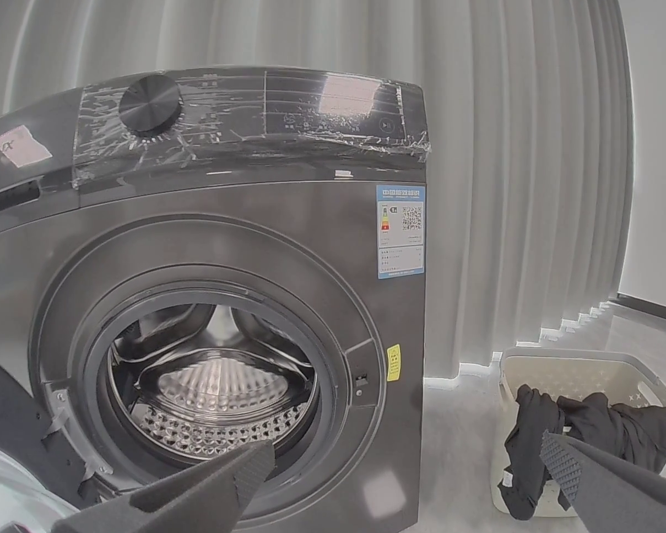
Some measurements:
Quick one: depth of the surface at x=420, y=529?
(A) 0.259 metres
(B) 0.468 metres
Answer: (B)
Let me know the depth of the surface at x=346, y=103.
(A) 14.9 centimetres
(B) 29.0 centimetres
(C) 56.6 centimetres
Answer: (B)
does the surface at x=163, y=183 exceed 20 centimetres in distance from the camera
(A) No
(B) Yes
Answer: (B)
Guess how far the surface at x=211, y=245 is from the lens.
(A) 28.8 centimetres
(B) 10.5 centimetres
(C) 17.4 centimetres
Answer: (A)
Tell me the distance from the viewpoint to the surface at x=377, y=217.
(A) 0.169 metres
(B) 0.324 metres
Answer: (B)
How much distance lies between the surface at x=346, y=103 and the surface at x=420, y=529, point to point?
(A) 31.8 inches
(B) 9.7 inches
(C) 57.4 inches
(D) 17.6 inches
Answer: (A)
